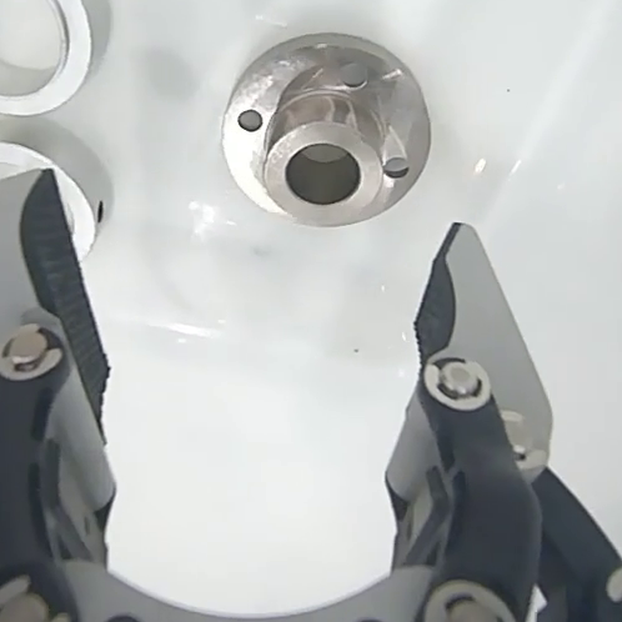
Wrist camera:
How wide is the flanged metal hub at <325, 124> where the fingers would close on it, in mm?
~54mm.
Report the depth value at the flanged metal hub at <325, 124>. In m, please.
~0.142m.
